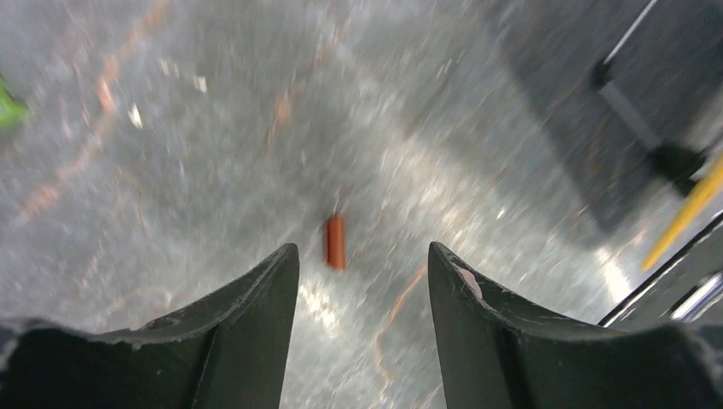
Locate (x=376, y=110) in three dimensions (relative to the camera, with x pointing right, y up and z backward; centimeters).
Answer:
(0.7, 7.3, -28.3)

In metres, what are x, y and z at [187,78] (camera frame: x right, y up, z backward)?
(-0.121, 0.086, -0.248)

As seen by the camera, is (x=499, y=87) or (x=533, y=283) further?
(x=533, y=283)

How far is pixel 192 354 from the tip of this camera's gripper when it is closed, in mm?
91

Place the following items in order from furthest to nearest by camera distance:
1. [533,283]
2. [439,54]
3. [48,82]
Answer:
[533,283] > [439,54] > [48,82]

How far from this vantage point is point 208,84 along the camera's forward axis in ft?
0.83

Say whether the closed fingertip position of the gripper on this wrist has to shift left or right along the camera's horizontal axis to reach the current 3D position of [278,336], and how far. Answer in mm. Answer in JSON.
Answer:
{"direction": "left", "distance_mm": 26}

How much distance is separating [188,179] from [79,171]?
0.217 ft

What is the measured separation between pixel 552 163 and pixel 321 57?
219 millimetres

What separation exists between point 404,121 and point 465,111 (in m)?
0.05

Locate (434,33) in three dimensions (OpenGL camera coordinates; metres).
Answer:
(0.052, 0.135, -0.287)

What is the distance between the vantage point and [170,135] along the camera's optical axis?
250 millimetres

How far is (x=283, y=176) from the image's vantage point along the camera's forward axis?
271mm

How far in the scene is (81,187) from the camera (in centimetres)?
24.0

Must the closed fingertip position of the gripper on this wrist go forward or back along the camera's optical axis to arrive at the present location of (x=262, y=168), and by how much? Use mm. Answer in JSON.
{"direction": "forward", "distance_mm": 118}

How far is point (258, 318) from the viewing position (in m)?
0.10

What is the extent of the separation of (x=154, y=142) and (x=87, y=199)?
0.187ft

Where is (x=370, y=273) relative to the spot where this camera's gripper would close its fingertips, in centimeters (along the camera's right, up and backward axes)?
(0.4, -3.6, -14.8)

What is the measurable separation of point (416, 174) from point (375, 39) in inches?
4.21

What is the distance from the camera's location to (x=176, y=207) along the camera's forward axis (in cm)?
25.6

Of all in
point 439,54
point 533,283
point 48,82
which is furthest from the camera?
point 533,283

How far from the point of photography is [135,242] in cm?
25.2

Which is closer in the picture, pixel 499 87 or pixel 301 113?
pixel 301 113

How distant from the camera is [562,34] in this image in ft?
1.04

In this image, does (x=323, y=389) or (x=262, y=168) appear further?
(x=323, y=389)

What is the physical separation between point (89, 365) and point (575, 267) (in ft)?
1.26

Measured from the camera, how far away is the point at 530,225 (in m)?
0.33
